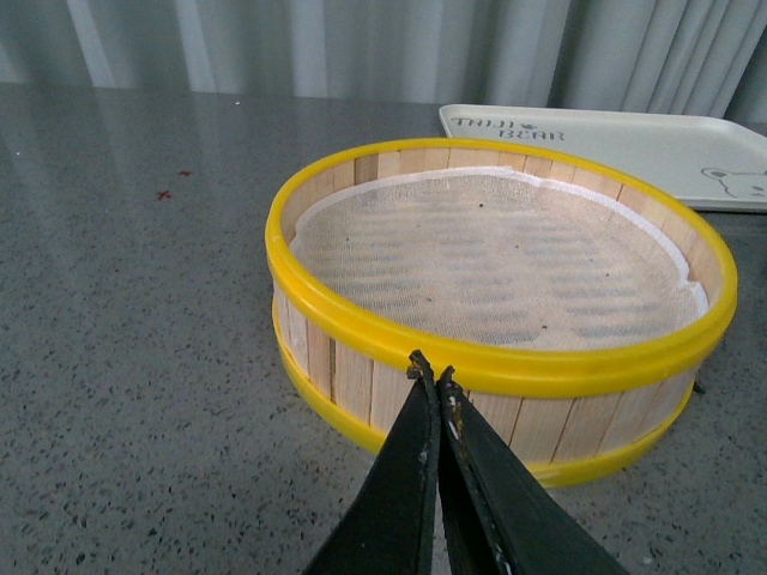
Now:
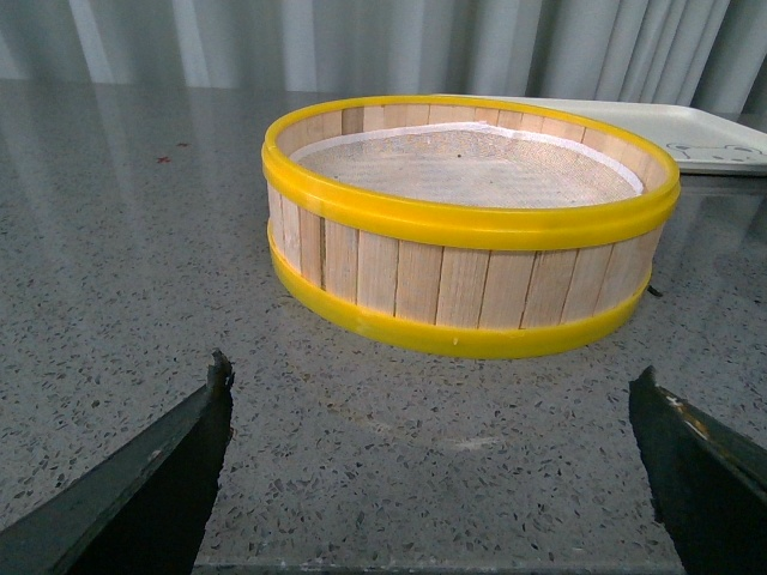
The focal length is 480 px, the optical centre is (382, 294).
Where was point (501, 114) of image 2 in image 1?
[528, 160]
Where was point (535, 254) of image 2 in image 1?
[574, 399]
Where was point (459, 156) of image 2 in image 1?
[481, 205]
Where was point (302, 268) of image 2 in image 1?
[310, 374]
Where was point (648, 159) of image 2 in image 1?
[696, 237]
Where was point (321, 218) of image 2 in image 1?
[331, 338]
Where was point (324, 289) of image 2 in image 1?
[334, 402]
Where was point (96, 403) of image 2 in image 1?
[81, 556]
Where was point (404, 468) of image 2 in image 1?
out of view
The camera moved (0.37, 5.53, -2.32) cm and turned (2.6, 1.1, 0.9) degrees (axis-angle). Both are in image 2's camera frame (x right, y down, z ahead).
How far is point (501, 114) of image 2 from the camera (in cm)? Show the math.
Same point in image 1: (528, 160)
Lens distortion: small
Corrected for the turn = (528, 160) rotated by (-2.6, -1.1, -0.9) degrees = (514, 182)
Shift in y = 182 - 114 = 68 px
Pixels from centre = 182 - 294 = -112 px
Depth = (focal length * move down - pixels from centre * move ahead) / shift = (480 * 5.53 - (-112) * (-2.32)) / 68 = (2654.4 - 259.84) / 68 = 2394.56 / 68 = 35.2 cm
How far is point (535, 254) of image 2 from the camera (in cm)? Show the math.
Same point in image 1: (574, 399)
Lens distortion: small
Corrected for the turn = (574, 399) rotated by (-2.6, -1.1, -0.9) degrees = (567, 418)
Shift in y = 418 - 254 = 164 px
Pixels from centre = 418 - 294 = 124 px
Depth = (focal length * move down - pixels from centre * move ahead) / shift = (480 * 5.53 - 124 * (-2.32)) / 164 = (2654.4 - (-287.68)) / 164 = 2942.08 / 164 = 17.9 cm
